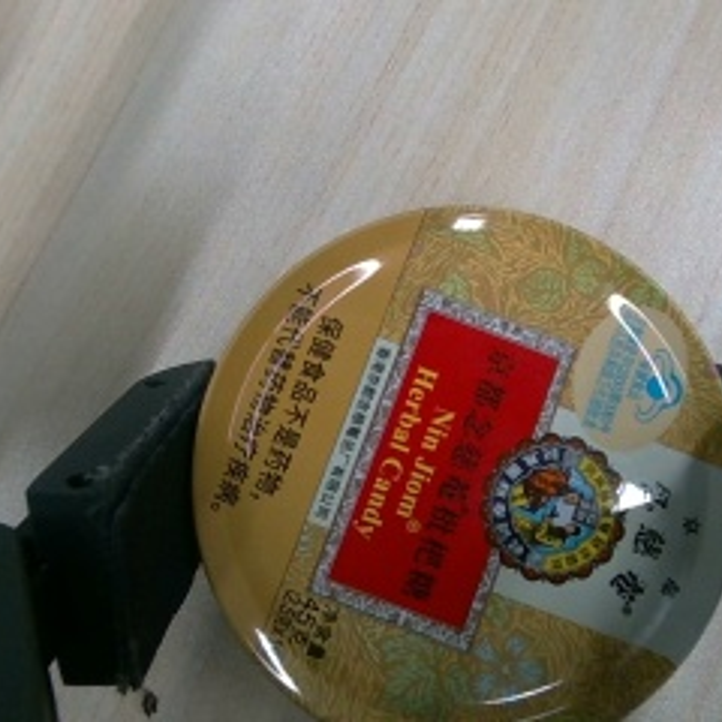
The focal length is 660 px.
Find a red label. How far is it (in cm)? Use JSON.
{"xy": [470, 398], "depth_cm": 7.5}
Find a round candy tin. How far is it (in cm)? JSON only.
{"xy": [470, 479], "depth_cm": 7.4}
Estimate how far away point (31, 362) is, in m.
0.107
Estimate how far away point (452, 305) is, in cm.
7.6
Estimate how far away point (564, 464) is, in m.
0.074
